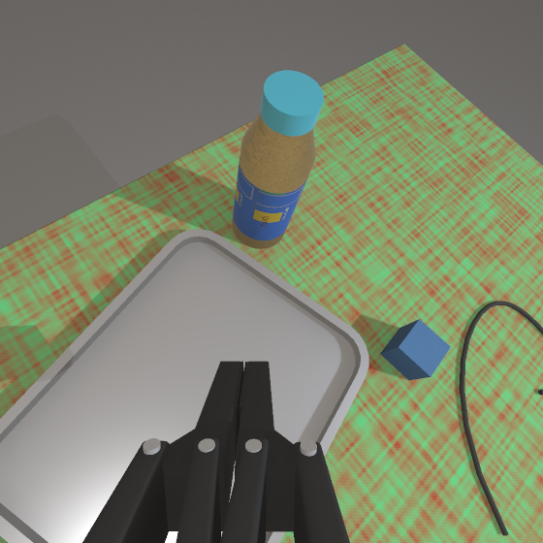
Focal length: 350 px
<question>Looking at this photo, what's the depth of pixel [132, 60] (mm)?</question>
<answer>1396 mm from the camera.</answer>
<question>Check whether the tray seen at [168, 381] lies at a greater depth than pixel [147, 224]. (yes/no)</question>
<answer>no</answer>
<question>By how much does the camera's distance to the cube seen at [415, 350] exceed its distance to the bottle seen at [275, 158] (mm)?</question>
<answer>52 mm behind.</answer>
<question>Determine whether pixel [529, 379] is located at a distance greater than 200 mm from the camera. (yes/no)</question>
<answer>yes</answer>
